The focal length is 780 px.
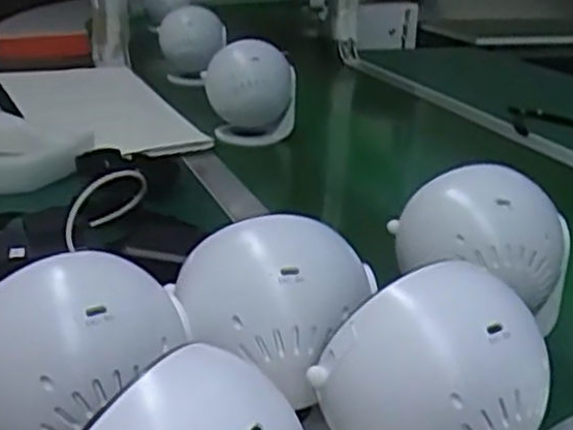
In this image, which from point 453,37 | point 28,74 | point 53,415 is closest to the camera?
point 53,415

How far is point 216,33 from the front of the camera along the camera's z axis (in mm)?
1287

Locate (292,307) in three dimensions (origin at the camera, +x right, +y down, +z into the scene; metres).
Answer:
(0.003, 0.045, 0.380)

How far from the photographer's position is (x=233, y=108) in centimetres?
94.7

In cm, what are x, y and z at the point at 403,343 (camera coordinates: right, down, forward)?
(5.3, 5.8, 35.4)

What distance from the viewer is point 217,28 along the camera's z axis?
1.320 meters

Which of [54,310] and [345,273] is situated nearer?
[54,310]

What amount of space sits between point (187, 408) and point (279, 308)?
122mm

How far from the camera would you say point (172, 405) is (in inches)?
10.39

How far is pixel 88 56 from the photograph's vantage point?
152.5 centimetres

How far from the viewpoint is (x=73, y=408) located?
0.324 meters

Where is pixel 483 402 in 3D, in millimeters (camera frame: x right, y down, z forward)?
(83, 79, 329)

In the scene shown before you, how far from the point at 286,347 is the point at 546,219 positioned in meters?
0.213

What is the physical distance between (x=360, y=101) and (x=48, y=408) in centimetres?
129.5

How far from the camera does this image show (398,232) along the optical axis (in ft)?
1.765

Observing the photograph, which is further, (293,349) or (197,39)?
(197,39)

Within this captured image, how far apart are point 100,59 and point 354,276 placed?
49.12 inches

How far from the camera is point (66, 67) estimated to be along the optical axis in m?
1.388

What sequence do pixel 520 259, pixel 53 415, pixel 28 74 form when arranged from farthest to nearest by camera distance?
pixel 28 74 > pixel 520 259 > pixel 53 415

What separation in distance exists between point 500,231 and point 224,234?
18.1 centimetres

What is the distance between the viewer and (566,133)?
1.042m

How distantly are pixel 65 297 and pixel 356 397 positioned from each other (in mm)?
140

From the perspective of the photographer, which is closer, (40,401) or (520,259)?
(40,401)
